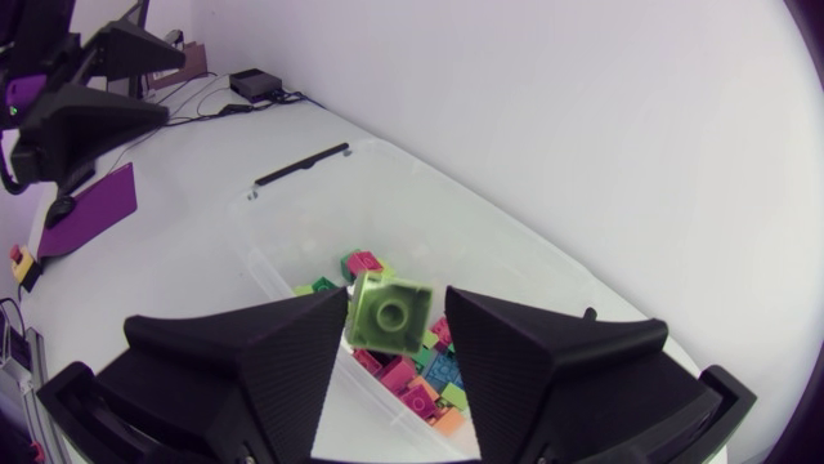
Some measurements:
Prompt: Give the depth of the green brick @ (390, 300) relative to the camera. I need it in mm.
Response: ~120 mm.

Prompt: From the camera, how far is the magenta brick @ (416, 398)? I need it in mm.
Response: ~236 mm.

Prompt: Before I do anything, I need to know how wide the green brick @ (390, 300) is. I need it in mm.
Response: ~31 mm.

Prompt: How far apart are the green brick @ (390, 300) and the magenta brick @ (416, 398) in real space, point to point? I need it in mm.
Response: ~179 mm.

